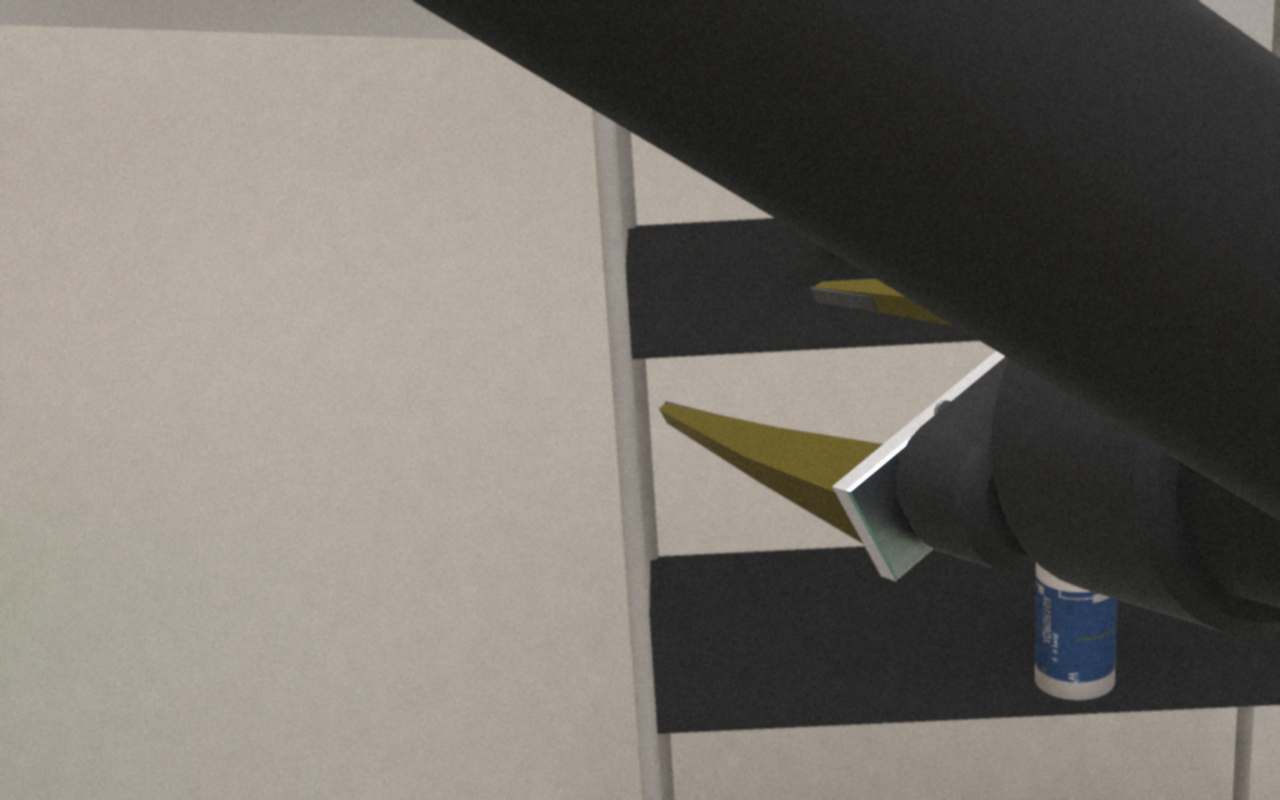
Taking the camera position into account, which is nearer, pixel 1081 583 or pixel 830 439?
pixel 1081 583

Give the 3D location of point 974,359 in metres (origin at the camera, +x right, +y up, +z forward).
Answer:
(0.486, 0.059, 3.102)

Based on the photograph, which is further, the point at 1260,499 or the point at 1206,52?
the point at 1260,499

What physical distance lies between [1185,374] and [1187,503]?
10.2cm

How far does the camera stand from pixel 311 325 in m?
3.41

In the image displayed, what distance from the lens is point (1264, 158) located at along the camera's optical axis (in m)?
0.26

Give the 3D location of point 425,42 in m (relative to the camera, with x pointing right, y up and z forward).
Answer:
(-0.523, 0.871, 5.206)

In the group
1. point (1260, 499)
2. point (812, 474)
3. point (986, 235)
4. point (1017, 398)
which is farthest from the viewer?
point (812, 474)

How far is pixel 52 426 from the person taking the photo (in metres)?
3.08

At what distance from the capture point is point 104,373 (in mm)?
3269

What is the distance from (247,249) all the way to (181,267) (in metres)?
0.13

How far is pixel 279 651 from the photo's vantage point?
242.4cm

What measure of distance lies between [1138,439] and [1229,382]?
9.9cm

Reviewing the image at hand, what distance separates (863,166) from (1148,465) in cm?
13.8

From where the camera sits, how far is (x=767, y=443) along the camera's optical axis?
0.48 m

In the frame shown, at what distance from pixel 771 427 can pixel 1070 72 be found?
9.66 inches

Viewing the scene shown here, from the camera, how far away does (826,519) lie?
1.504 feet

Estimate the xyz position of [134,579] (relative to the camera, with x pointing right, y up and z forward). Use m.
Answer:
(-0.619, -0.220, 2.615)

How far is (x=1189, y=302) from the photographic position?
0.866 feet

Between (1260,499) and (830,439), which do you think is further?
(830,439)

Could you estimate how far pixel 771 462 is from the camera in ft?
1.55

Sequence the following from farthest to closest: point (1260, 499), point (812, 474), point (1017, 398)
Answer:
point (812, 474), point (1017, 398), point (1260, 499)

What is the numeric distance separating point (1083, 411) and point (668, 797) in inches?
64.68
